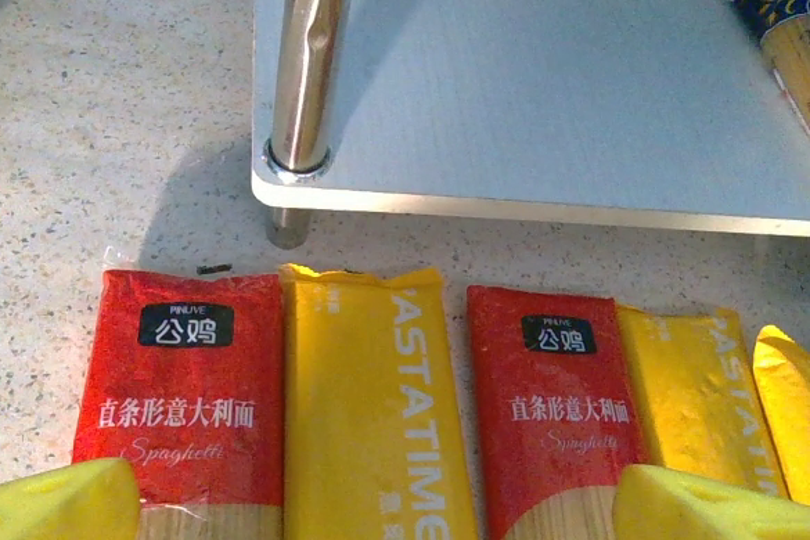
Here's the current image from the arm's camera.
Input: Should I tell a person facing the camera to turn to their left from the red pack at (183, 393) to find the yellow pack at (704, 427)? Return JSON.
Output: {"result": "yes"}
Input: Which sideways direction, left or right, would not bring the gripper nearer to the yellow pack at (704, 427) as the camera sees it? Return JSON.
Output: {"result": "left"}
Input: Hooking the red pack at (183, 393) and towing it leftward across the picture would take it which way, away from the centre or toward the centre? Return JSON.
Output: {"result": "away from the centre"}
